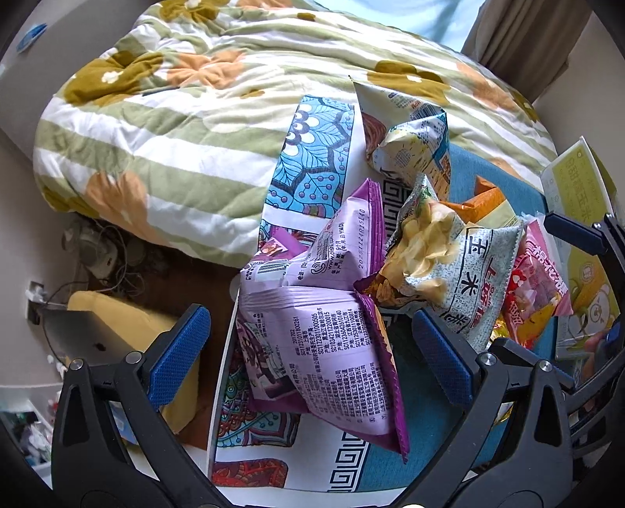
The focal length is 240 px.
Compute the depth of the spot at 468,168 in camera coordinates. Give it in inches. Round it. Roughly 10 inches.
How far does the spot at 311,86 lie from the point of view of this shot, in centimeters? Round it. I'd estimate 54 centimeters.
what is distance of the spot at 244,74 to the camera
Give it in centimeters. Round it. I'd say 55 centimeters.
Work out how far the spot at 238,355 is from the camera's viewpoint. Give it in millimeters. Estimated at 145 millimeters.
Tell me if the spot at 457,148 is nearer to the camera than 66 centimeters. Yes
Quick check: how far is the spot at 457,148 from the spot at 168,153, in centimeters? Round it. Just about 57 centimeters.
